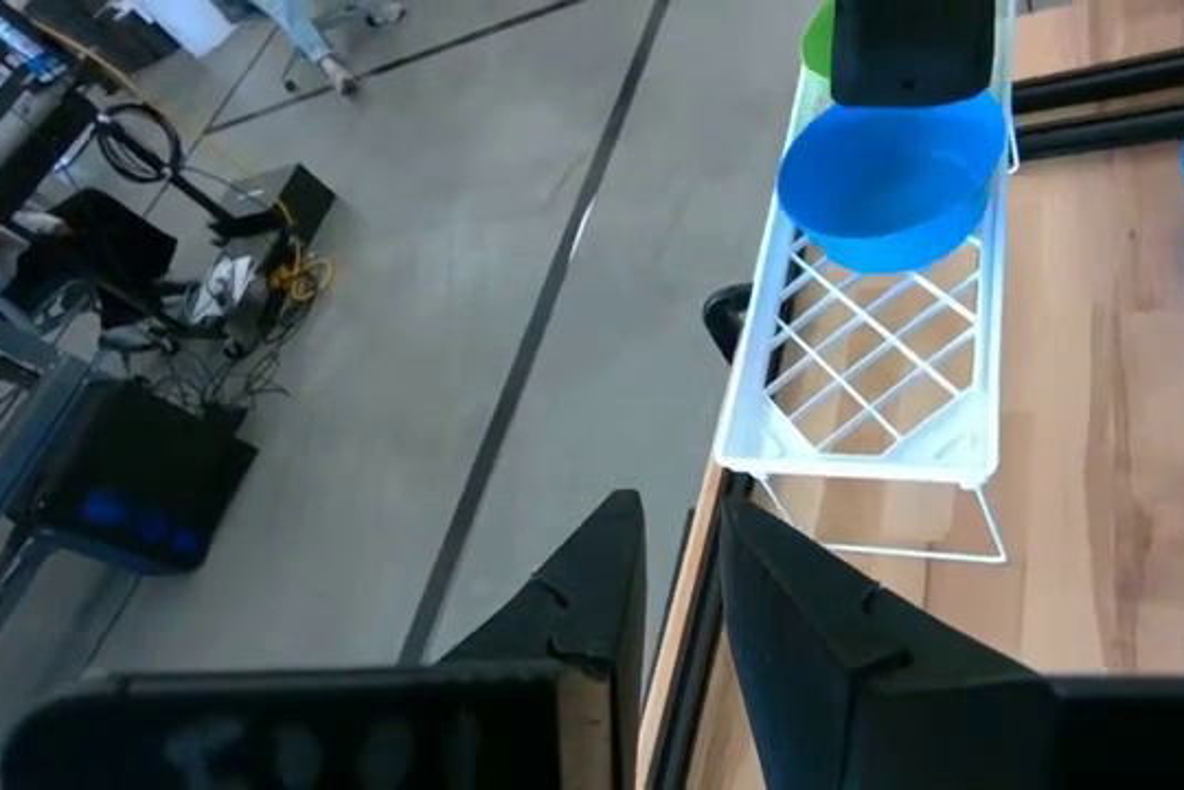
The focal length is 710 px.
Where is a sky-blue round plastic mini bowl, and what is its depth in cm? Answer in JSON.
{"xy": [886, 165], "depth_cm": 41.4}
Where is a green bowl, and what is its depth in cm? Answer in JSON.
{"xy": [814, 64], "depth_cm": 46.0}
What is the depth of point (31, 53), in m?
2.358
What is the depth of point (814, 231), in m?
0.378
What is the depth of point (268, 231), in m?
3.063
